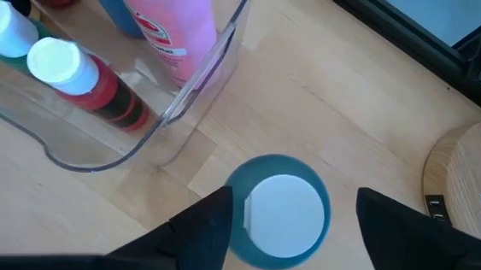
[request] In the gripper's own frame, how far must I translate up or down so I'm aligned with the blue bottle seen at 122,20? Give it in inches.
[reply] Go 3.1 in up.
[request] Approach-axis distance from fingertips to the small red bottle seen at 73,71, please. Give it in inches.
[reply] 2.4 in or so.
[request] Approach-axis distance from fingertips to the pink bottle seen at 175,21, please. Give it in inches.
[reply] 2.9 in or so.
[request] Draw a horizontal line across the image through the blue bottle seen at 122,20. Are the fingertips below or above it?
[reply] The fingertips appear below the blue bottle seen at 122,20 in the image.
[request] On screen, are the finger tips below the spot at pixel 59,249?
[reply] No.
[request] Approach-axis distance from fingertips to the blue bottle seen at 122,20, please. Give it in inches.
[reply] 6.4 in or so.
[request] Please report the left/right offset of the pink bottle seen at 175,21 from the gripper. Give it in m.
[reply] My estimate is 0.065 m to the left.
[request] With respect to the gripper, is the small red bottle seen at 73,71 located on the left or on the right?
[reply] left
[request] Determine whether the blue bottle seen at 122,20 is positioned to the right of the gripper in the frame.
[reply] no
